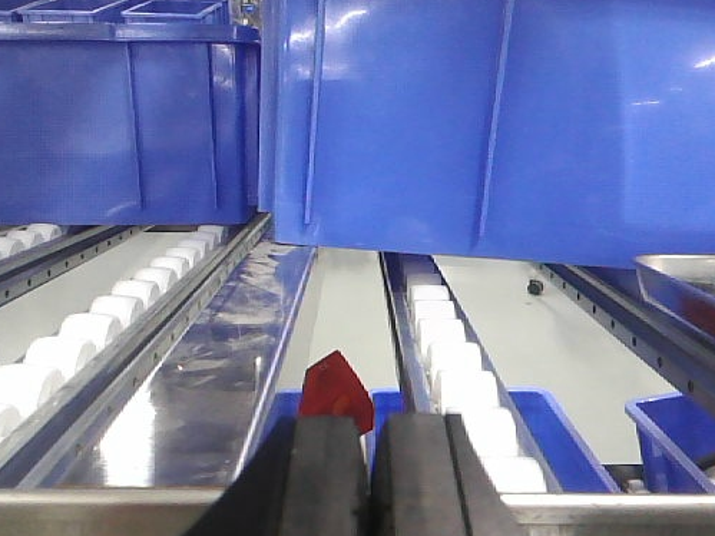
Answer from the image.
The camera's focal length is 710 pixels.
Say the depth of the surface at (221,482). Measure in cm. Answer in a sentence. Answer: The surface at (221,482) lies at roughly 19 cm from the camera.
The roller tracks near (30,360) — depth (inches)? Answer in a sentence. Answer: Relative to the camera, the roller tracks near (30,360) sits at a depth of 12 in.
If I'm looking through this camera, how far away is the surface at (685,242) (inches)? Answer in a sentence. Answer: The estimated depth of the surface at (685,242) from the camera is 17 in.
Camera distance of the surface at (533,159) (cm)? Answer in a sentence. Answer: The surface at (533,159) lies at roughly 41 cm from the camera.
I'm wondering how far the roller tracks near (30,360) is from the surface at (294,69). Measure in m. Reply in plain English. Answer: Straight-line distance, the surface at (294,69) to the roller tracks near (30,360): 0.21 m.
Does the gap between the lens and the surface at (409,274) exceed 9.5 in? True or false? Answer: true
